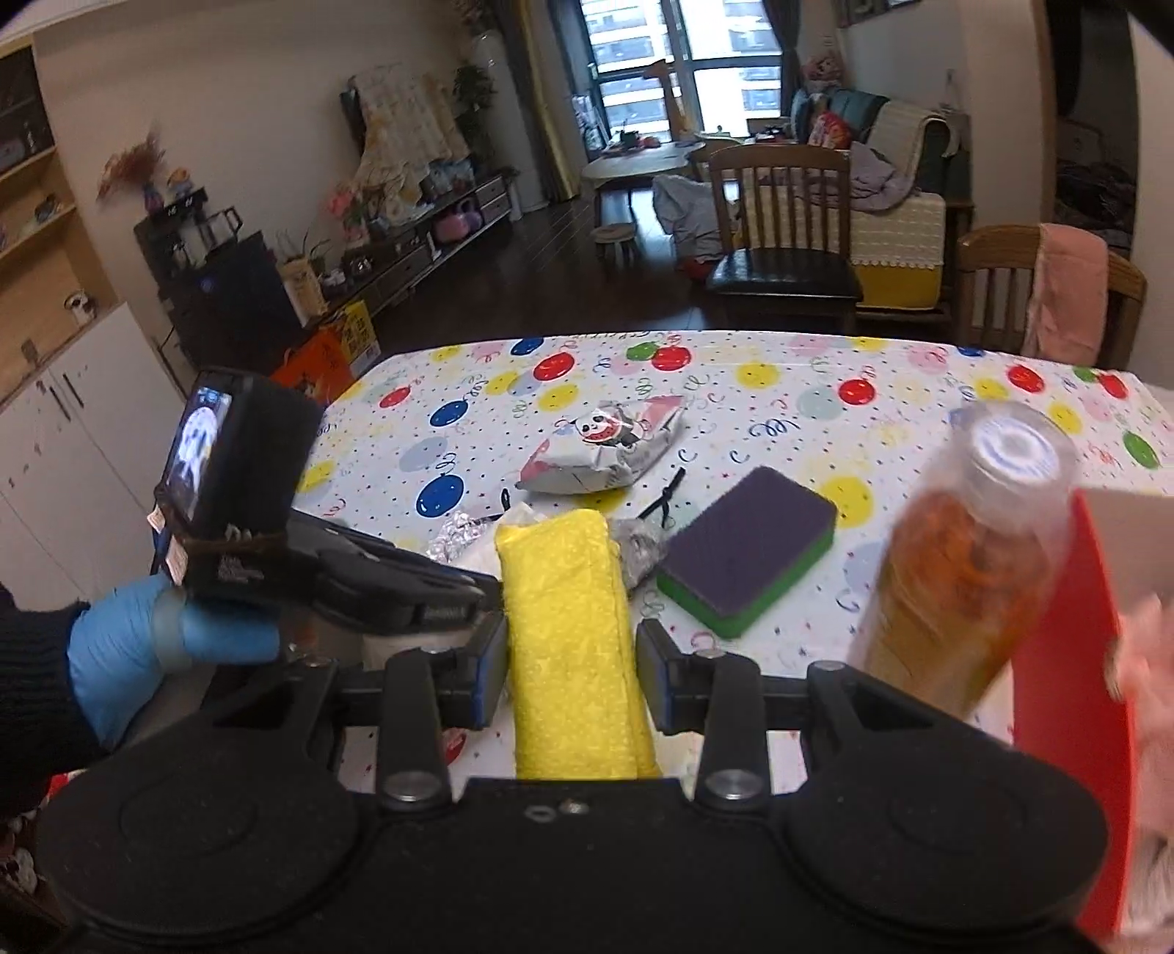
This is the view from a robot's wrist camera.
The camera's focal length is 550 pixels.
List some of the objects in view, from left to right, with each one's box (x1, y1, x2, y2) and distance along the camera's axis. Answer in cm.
- black coffee machine: [134, 189, 305, 375], 176.8 cm
- red box: [271, 328, 356, 407], 220.4 cm
- white snack packet: [517, 396, 684, 495], 40.3 cm
- round white table: [581, 142, 704, 227], 268.9 cm
- wooden stool: [591, 222, 638, 263], 273.5 cm
- wooden chair: [707, 145, 862, 333], 141.5 cm
- green sofa: [791, 88, 970, 200], 125.1 cm
- clear plastic bottle: [851, 402, 1078, 717], 12.4 cm
- wooden chair: [955, 225, 1147, 370], 62.4 cm

